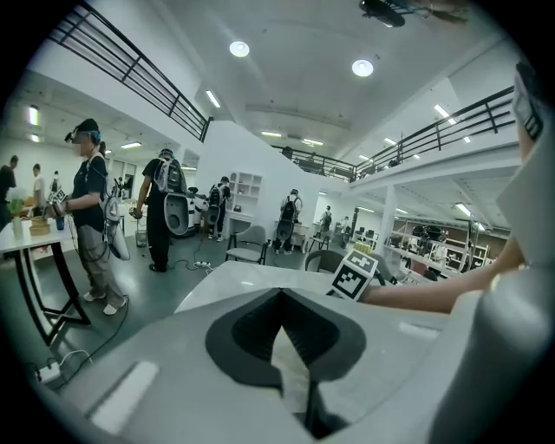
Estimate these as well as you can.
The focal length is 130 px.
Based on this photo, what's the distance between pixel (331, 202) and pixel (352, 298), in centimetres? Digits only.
497.5

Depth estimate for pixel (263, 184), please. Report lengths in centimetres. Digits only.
345.1

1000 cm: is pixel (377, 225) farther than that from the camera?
no

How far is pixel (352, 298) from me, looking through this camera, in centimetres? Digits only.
20.6

